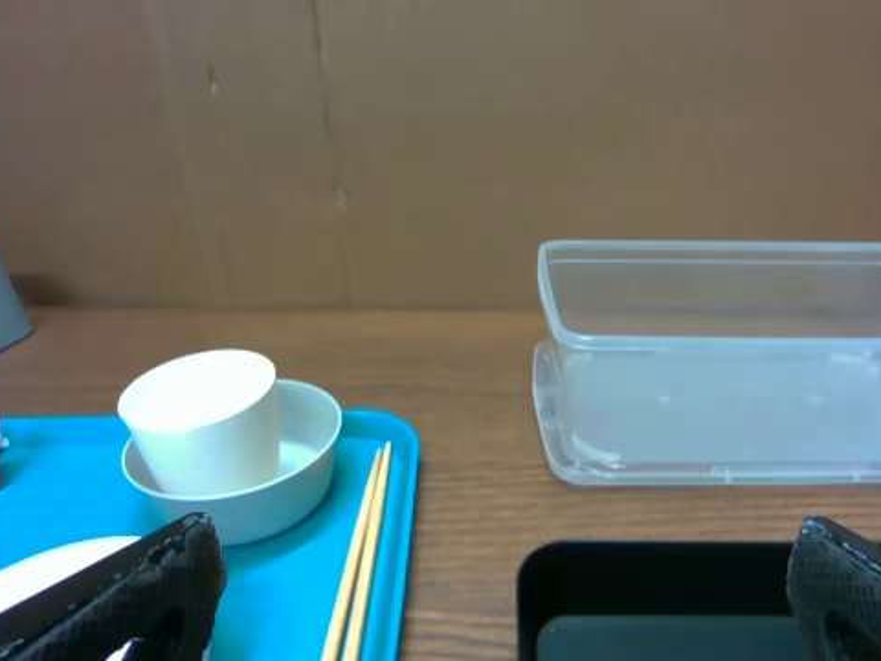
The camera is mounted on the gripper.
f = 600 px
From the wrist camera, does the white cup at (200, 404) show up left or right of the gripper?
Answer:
Left
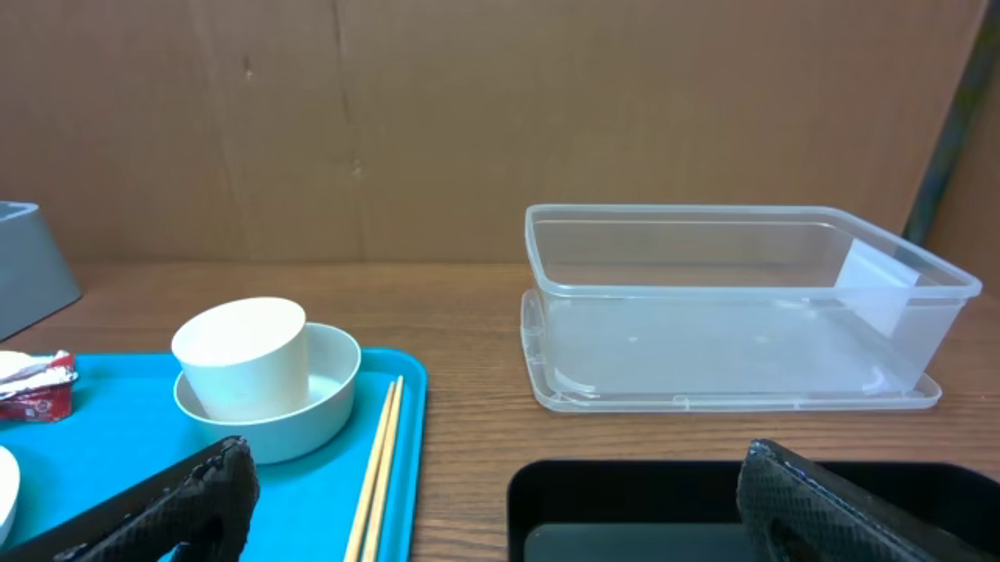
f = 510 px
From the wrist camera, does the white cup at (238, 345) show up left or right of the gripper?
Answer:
Left
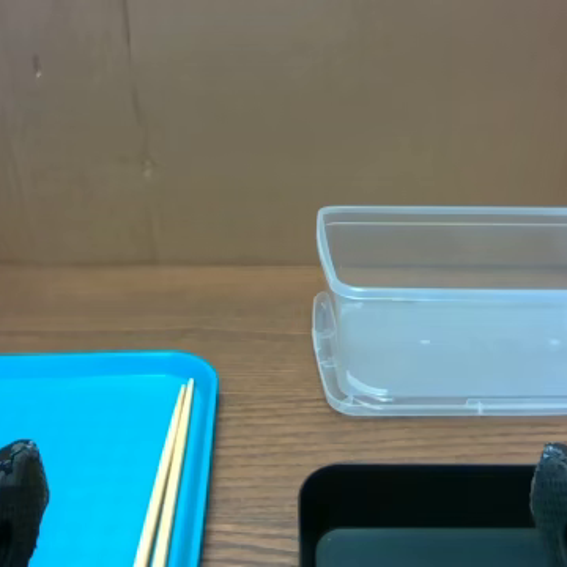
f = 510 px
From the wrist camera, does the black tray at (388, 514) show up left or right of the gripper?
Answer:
Right
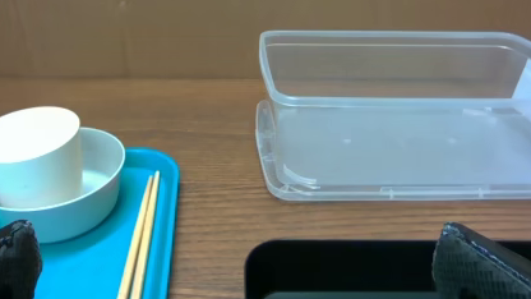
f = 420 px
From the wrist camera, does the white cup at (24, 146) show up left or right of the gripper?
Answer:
Left
